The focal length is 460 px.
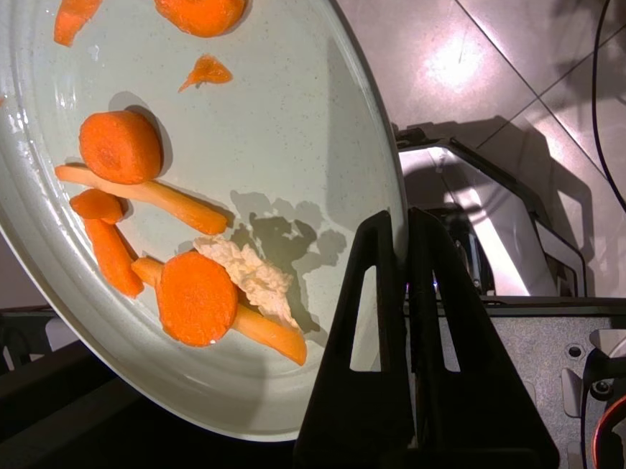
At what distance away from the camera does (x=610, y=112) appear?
32.13 inches

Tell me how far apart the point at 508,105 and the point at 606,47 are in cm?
19.1

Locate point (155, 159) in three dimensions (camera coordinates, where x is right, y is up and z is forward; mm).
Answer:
(-60, 29, 188)

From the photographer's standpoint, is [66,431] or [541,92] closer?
[66,431]

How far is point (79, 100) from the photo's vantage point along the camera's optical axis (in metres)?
0.196

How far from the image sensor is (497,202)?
2.484 feet

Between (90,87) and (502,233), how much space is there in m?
0.710

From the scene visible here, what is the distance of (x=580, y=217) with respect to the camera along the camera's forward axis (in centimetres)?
91.0

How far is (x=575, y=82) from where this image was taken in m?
0.826

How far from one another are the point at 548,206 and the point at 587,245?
0.385 ft

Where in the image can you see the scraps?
(188,299)

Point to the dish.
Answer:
(245,128)

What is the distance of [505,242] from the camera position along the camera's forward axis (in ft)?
2.525

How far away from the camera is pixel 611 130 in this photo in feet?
2.711

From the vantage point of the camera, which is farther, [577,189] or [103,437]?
[577,189]

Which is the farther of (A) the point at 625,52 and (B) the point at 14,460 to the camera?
(A) the point at 625,52

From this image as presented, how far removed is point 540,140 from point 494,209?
0.245m

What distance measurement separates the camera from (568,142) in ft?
2.854

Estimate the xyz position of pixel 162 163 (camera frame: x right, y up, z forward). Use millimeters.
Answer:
(-59, 28, 192)
